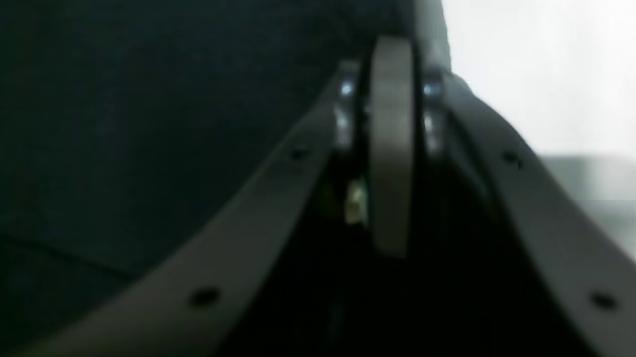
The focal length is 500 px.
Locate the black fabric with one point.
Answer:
(164, 47)

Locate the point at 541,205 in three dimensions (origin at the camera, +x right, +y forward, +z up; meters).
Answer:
(0.032, 0.070, -0.004)

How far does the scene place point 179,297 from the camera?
63 mm

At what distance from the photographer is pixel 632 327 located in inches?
1.97

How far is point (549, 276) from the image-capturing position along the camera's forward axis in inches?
2.29

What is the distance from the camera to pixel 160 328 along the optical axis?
0.191ft

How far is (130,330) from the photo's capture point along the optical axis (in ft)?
0.192

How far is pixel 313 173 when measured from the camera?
0.083 m

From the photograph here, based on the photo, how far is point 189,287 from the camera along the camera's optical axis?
6.5cm

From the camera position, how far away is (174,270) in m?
0.068
